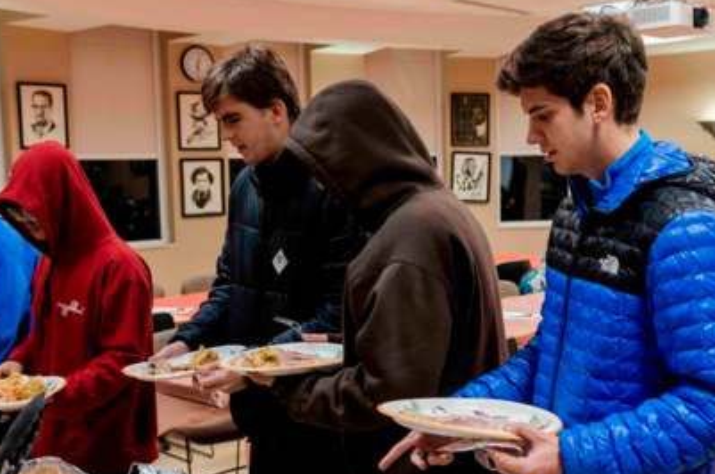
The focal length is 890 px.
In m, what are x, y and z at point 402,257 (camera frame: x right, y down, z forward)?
(0.08, 0.04, 1.52)

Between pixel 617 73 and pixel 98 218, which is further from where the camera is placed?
pixel 98 218

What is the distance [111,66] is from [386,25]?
2567mm

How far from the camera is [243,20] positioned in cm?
792

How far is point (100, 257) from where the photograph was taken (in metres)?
2.10

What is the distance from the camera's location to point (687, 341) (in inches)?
45.9

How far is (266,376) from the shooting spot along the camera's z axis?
1.76 metres

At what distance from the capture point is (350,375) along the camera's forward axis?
5.12 ft

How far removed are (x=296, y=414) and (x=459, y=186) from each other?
8380 millimetres

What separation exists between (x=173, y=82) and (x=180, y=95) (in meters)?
0.13

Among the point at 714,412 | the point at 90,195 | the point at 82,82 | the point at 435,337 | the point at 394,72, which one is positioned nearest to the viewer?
the point at 714,412

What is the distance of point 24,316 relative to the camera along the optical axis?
2456 millimetres

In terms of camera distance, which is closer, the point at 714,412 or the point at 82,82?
the point at 714,412

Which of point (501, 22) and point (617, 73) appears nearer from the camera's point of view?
point (617, 73)

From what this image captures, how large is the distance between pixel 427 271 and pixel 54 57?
7.02 meters

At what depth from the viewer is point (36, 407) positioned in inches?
38.6

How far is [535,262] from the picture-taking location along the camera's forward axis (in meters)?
7.28

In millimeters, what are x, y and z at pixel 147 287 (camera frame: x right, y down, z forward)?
(-487, 119, 2123)

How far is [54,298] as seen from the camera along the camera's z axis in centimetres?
218

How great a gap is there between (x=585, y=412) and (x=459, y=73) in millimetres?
8833

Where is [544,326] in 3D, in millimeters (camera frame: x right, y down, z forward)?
(305, 146, 1425)

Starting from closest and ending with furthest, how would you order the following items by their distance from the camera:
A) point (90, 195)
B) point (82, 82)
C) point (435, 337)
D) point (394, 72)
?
point (435, 337) < point (90, 195) < point (82, 82) < point (394, 72)

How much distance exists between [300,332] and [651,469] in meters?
1.01
